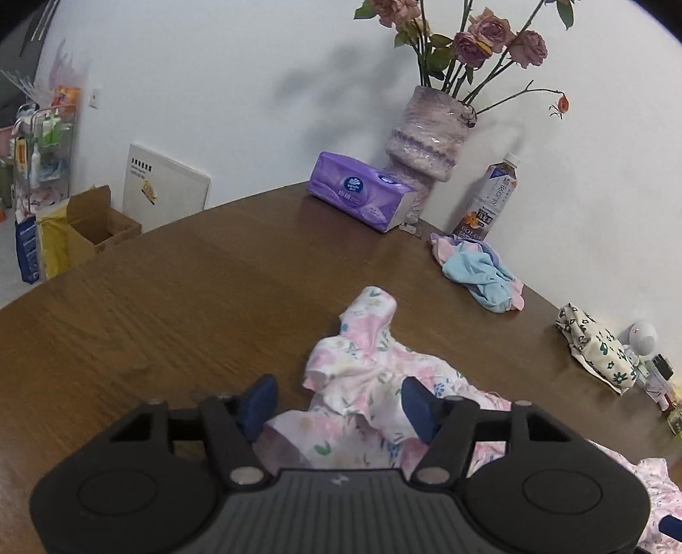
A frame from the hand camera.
Checking the spot at pixel (551, 172) against the spot at pixel (283, 335), the farther from the camera turns out to be the spot at pixel (551, 172).
The straight-line distance between the spot at pixel (283, 335) and the spot at pixel (319, 303) is 0.053 meters.
In camera coordinates, the spot at pixel (261, 145) has a depth of 0.688 meters.
Of the spot at pixel (401, 272) and the spot at pixel (319, 303), the camera is farther from the spot at pixel (401, 272).
The spot at pixel (493, 346) appears at a camera distance of 0.313 meters.
The camera sees the spot at pixel (325, 206) at a depth of 0.438 meters.
